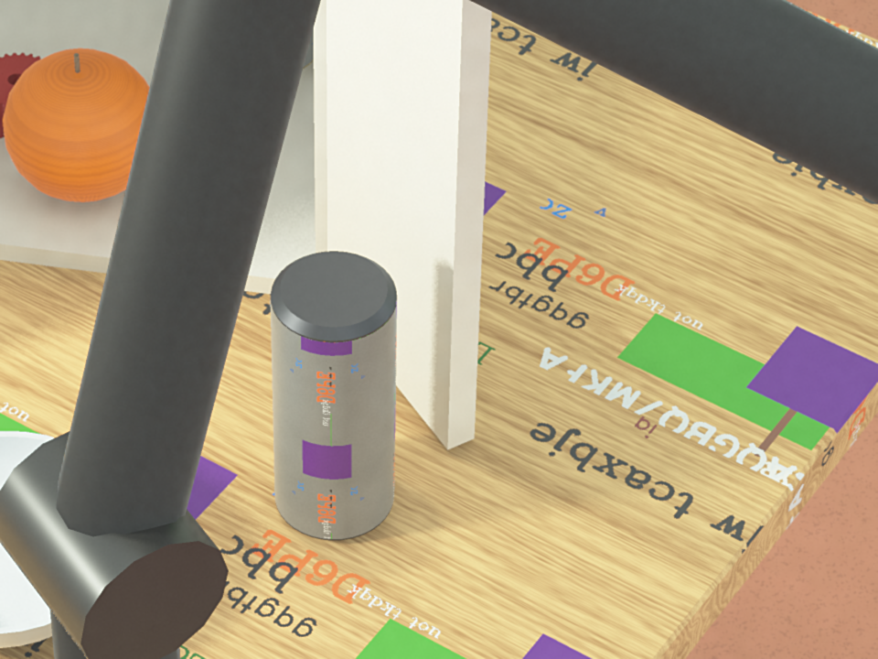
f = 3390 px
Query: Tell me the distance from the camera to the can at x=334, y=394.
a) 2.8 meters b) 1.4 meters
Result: b
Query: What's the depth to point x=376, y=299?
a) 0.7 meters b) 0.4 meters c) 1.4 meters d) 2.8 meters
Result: c
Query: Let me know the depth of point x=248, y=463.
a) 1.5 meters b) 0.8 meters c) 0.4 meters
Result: a
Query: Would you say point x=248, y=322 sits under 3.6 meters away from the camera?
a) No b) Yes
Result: b
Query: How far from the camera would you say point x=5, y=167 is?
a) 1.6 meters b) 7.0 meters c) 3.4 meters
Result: a
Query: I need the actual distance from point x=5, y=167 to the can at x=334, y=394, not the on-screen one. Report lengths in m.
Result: 0.3 meters.
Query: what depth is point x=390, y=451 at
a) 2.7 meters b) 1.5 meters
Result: b
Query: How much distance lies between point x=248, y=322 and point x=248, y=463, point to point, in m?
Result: 0.1 meters.
